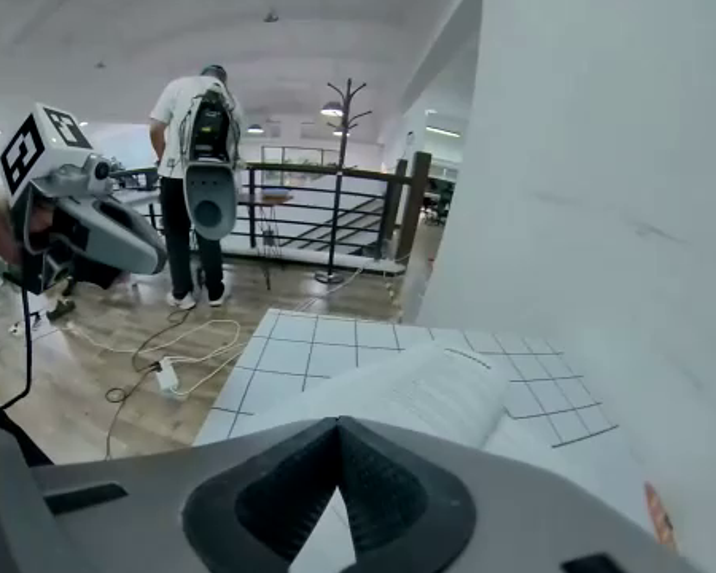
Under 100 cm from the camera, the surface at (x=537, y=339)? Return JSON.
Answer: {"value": true}
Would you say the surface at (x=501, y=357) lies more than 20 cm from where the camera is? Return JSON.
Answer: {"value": true}
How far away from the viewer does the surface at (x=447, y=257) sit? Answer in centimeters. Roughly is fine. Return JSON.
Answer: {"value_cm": 123}
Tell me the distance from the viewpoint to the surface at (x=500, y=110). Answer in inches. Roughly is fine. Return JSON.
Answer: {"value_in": 30}
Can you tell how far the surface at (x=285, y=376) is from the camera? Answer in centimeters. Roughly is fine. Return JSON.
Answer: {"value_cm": 29}
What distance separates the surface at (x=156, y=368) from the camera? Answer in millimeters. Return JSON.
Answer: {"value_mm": 1043}
